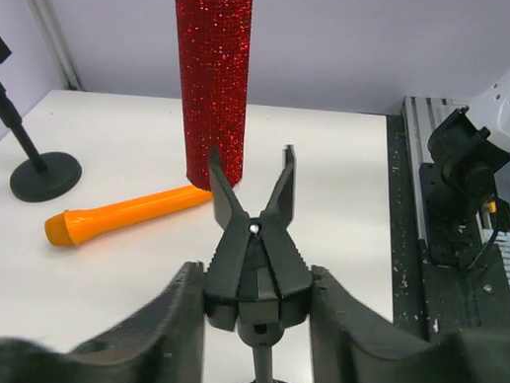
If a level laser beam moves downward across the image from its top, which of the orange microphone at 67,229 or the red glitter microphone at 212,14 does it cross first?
the red glitter microphone
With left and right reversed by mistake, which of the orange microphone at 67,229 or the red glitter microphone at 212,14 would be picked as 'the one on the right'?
the orange microphone
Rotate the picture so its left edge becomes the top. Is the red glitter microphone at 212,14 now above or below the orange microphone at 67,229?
below
